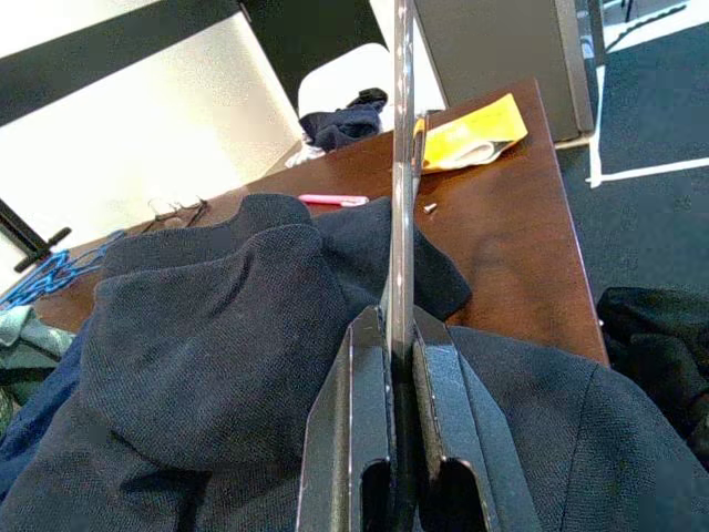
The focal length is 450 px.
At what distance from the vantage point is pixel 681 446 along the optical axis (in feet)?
0.54

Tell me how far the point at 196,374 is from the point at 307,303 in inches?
1.80

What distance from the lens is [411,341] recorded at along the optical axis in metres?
0.09

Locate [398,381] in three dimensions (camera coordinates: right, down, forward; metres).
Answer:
(0.008, 0.022, 0.083)

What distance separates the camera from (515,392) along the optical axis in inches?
7.30

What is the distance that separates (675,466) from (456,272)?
0.14m

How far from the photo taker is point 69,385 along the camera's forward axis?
1.105 ft

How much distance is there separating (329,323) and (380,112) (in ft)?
2.79

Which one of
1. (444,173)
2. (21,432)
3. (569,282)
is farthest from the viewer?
(444,173)

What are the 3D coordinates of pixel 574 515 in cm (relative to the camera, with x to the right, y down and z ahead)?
(7.0, 8.2, 14.6)

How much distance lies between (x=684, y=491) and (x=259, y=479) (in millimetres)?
137

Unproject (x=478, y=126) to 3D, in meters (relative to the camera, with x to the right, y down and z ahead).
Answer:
(0.120, -0.132, 0.450)

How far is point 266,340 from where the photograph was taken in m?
0.14

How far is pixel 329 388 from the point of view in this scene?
78 millimetres

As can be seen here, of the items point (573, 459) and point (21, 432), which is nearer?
point (573, 459)

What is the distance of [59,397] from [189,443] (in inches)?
9.71

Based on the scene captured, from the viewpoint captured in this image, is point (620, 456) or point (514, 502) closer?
point (514, 502)

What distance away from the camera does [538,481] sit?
0.512 ft

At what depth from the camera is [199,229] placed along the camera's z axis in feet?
0.65

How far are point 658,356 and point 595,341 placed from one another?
260 millimetres

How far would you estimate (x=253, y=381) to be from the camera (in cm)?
14.0

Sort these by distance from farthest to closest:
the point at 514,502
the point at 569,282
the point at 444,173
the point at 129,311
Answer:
the point at 444,173 > the point at 569,282 > the point at 129,311 > the point at 514,502

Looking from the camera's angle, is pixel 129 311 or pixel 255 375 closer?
pixel 255 375
